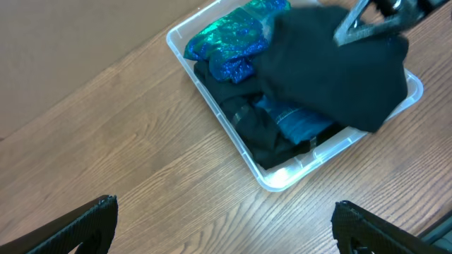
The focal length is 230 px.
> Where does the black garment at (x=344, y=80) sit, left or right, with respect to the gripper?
Right
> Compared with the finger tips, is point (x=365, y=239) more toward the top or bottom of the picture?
Bottom
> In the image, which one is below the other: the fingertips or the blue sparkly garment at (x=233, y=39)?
The fingertips
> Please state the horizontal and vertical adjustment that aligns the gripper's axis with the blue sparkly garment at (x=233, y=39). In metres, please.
Right by 0.011 m; up by 0.035 m
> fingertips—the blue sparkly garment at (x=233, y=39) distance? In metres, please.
Around 0.365 m
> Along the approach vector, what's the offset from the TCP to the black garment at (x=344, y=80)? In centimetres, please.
Around 20.3 cm
